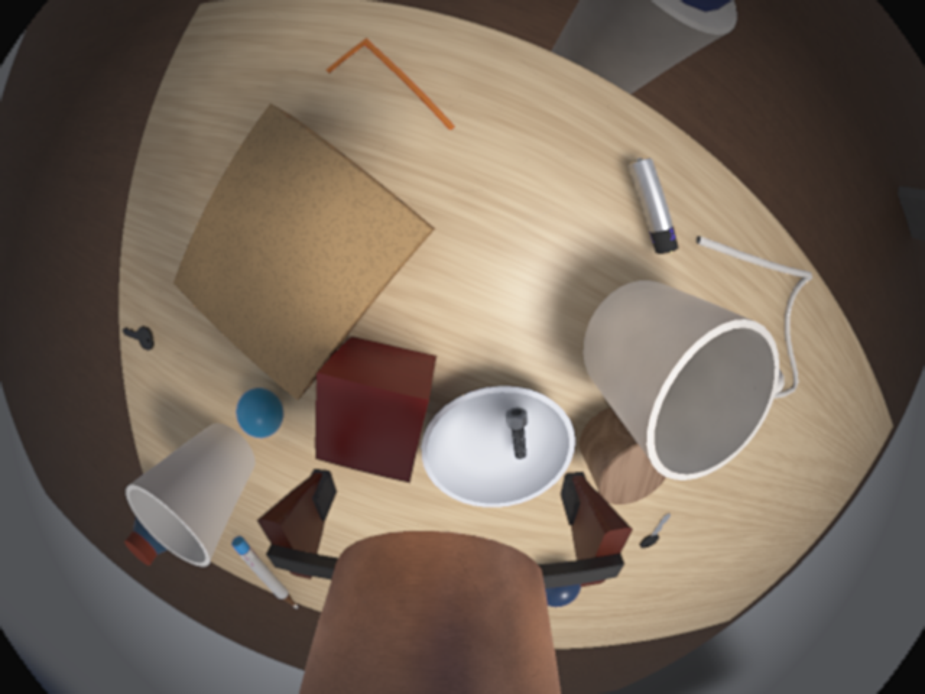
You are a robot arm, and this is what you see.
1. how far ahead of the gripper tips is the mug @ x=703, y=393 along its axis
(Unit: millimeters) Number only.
29
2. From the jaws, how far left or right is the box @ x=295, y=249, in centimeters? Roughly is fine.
7 to the left
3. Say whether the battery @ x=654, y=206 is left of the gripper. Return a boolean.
false
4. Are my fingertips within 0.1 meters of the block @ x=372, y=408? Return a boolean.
true
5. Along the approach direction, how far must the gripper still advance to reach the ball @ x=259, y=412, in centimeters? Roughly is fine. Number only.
3
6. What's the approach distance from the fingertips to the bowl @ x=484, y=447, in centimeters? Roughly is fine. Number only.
6
